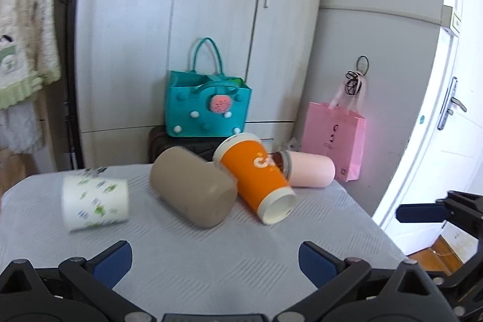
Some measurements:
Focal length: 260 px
**Which edge should a side-to-side scan start from, left or right, if the tan cup at x=202, y=192 is meant to come after the pink bottle at x=303, y=169?**
right

**Sweeping your gaze from the left side of the picture, which of the pink bottle at x=303, y=169 or the white leaf-print paper cup at x=91, y=202 would you notice later?**
the pink bottle

**If I tell a helper to swap the white leaf-print paper cup at x=91, y=202 with the orange paper cup at x=264, y=188, in which direction would they carry the orange paper cup at x=264, y=188 across the image, right or left?**
left

